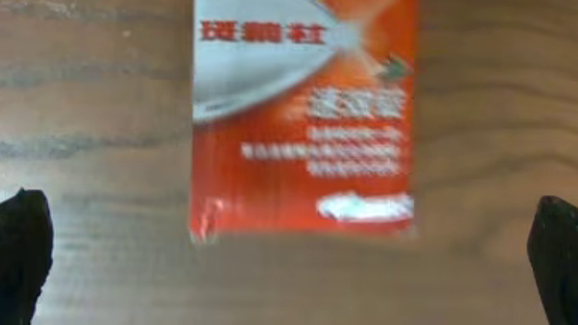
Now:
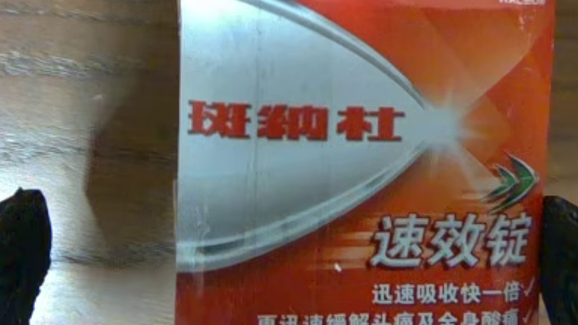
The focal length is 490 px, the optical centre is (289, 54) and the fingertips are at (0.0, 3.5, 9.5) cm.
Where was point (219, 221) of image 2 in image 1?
[220, 91]
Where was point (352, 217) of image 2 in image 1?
[296, 88]
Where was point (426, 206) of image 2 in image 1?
[340, 82]
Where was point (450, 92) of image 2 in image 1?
[354, 16]
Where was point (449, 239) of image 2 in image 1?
[353, 102]
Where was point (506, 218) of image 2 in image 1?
[387, 90]
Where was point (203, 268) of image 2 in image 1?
[208, 119]
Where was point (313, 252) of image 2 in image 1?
[274, 108]
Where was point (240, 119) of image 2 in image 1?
[230, 30]
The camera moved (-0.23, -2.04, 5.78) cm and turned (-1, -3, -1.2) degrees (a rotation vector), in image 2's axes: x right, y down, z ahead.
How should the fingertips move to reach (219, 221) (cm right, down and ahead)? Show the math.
In image 1: (220, 91)
Lens distortion: small
With the camera's turn undone = (220, 91) rotated by (1, 3, 1.2) degrees = (245, 81)
Disparity in y = 81 - 221 = -140 px
Pixels from centre = 81 - 54 = 27 px
Depth = (focal length * move down - pixels from centre * move ahead) / disparity = (490 * (-2.04) - 27 * 5.78) / (-140) = (-999.6 - 156.06) / (-140) = -1155.66 / (-140) = 8.3 cm
Right of the camera = (x - centre x) * depth / focal length = (219 - 289) * 8.3 / 490 = -1.2 cm
Down from the camera = (y - centre y) * depth / focal length = (221 - 54) * 8.3 / 490 = 2.8 cm
Offset = (right, down, depth) - fingertips = (-1.2, 2.8, 8.3) - (0.0, 3.5, 9.5) = (-1.2, -0.7, -1.2) cm
Would the fingertips close on that exact spot? maybe
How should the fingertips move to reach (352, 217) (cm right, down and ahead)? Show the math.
In image 1: (296, 88)
Lens distortion: small
With the camera's turn undone = (296, 88) rotated by (1, 3, 1.2) degrees = (321, 80)
Disparity in y = 80 - 217 = -137 px
Pixels from centre = 80 - 54 = 26 px
Depth = (focal length * move down - pixels from centre * move ahead) / disparity = (490 * (-2.04) - 26 * 5.78) / (-137) = (-999.6 - 150.28) / (-137) = -1149.88 / (-137) = 8.4 cm
Right of the camera = (x - centre x) * depth / focal length = (352 - 289) * 8.4 / 490 = 1.1 cm
Down from the camera = (y - centre y) * depth / focal length = (217 - 54) * 8.4 / 490 = 2.8 cm
Offset = (right, down, depth) - fingertips = (1.1, 2.8, 8.4) - (0.0, 3.5, 9.5) = (1.1, -0.7, -1.1) cm
Would the fingertips close on that exact spot? maybe
